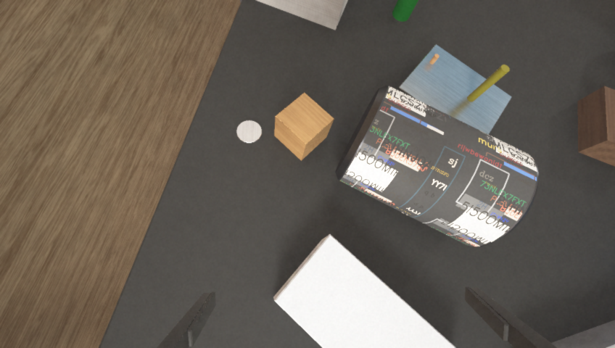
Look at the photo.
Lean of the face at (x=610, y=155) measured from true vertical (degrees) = 0
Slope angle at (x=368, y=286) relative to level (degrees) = 0
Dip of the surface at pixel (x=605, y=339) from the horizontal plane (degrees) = 90
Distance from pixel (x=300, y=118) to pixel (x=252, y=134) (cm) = 4.6
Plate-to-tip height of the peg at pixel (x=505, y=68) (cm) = 3.9
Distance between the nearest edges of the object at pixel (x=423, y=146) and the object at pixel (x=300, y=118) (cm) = 1.9
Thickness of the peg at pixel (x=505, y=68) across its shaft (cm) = 0.7
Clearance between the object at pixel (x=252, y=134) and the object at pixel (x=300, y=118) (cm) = 1.0
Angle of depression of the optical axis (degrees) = 69
